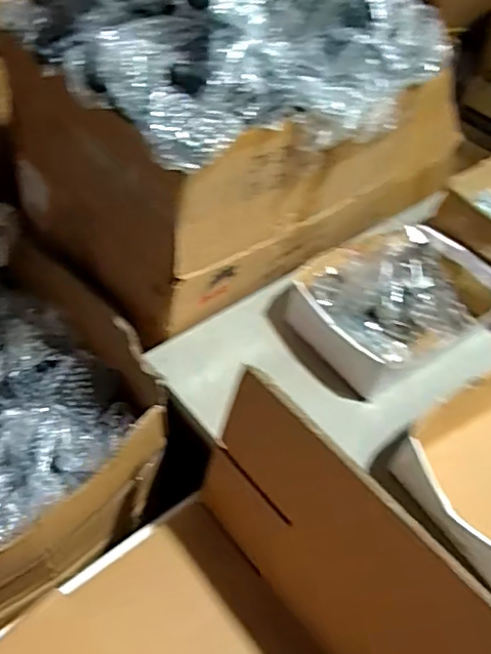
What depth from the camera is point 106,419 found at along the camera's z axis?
0.779 m

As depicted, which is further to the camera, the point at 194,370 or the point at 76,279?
the point at 76,279

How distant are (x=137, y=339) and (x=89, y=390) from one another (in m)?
0.132

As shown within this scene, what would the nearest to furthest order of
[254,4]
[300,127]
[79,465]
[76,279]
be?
1. [254,4]
2. [300,127]
3. [79,465]
4. [76,279]

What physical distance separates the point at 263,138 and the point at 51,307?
0.421 meters

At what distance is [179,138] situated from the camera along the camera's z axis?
54.7 centimetres

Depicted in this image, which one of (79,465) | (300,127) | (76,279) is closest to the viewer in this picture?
(300,127)

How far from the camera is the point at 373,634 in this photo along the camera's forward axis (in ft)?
2.138

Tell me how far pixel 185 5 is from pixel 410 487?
0.538 m

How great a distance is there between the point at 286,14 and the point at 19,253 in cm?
51.5

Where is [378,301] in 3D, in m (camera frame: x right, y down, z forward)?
(0.166, -0.032, 0.766)

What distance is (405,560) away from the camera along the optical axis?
66.3 centimetres

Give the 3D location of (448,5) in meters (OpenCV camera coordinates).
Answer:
(0.700, -1.118, 2.098)

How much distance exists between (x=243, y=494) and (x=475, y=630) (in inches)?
10.34

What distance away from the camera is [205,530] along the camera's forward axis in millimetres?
688

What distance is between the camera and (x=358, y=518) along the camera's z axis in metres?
0.687

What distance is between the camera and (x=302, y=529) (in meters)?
0.698

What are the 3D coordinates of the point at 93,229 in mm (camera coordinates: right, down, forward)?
(-210, -135, 801)

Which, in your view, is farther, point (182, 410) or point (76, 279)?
point (76, 279)

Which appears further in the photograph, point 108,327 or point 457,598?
point 108,327

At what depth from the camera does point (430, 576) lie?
2.129 feet

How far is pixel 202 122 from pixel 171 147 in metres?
0.040

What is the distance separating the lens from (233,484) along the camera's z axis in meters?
0.696
